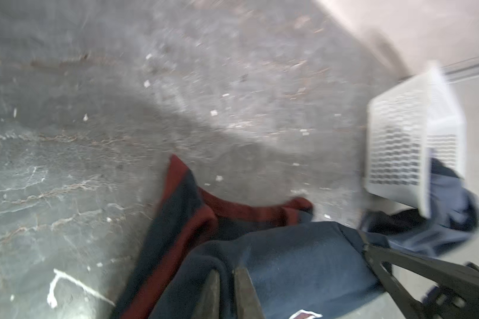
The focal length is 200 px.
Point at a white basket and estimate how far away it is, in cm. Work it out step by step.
Position in the image: (416, 118)
Opposite edges: (413, 206), (418, 74)
Span in pixels = sqrt((418 - 413)^2 + (206 - 74)^2) = 132 px
Physical span: about 21.9 cm
Depth = focal length * physical span / span in pixels = 200 * 21.9 / 132 = 33.2 cm
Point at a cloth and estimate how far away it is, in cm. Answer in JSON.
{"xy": [430, 237], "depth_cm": 34.2}
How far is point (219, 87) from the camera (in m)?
0.229
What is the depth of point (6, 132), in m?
0.135
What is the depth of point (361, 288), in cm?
18.0
